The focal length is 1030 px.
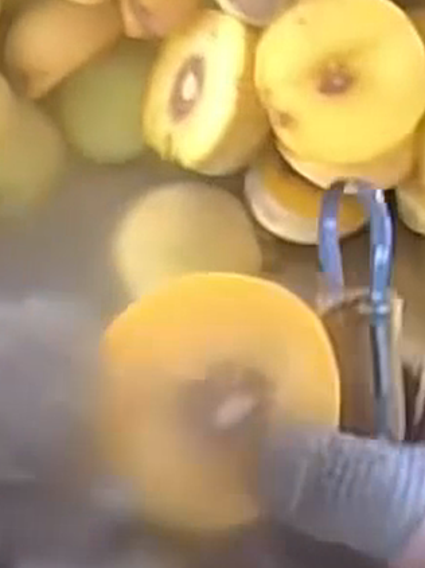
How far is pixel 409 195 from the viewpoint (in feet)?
1.501

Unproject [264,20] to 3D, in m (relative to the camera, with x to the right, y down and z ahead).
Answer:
(0.021, -0.107, 0.414)

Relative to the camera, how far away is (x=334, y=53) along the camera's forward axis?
1.327 feet

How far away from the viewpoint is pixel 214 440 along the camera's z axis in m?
0.273

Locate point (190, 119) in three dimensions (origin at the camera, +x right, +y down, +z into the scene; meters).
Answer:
(-0.010, -0.073, 0.451)

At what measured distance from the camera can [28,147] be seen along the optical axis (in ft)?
1.597

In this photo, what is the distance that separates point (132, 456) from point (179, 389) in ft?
0.068

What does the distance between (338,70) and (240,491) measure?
0.199m

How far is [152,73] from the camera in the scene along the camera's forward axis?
0.484 m

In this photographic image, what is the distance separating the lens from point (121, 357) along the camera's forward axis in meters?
0.268

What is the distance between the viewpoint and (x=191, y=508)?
0.891 feet

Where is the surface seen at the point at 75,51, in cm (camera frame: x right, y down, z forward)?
(-6.4, -11.0, 47.8)

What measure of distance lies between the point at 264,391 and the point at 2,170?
25.1 cm

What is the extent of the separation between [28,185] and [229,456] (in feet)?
0.830

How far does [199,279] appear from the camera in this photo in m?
0.270

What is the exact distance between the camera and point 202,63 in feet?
1.471
